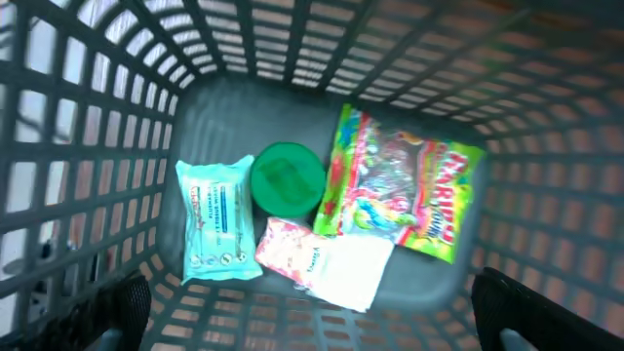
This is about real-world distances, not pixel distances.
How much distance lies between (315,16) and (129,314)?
0.181 meters

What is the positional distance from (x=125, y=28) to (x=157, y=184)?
153 mm

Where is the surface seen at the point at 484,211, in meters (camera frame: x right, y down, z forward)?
(0.195, 0.039, 0.359)

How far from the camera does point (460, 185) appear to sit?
0.349 meters

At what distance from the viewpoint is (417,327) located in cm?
33.3

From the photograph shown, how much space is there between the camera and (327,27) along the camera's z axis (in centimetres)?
20.4

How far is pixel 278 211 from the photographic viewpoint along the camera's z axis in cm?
27.7

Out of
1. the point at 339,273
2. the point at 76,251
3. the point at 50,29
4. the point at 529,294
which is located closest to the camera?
the point at 529,294

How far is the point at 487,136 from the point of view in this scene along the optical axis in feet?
1.129

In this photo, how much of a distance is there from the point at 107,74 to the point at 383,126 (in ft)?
0.821

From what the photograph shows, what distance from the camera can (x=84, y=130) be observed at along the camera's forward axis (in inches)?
7.48

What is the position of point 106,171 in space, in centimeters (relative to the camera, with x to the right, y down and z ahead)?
(-14.6, -0.4, 22.2)

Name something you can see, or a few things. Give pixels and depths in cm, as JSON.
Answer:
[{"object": "bright candy bag", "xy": [405, 185], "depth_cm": 33.2}, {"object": "round green lid", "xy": [288, 180], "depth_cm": 27.8}]

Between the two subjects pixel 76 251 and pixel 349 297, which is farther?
pixel 349 297

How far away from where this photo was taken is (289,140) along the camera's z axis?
34.4cm

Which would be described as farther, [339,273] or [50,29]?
[339,273]

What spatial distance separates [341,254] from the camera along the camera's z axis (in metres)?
0.335

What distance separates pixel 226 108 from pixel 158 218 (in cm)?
13.4
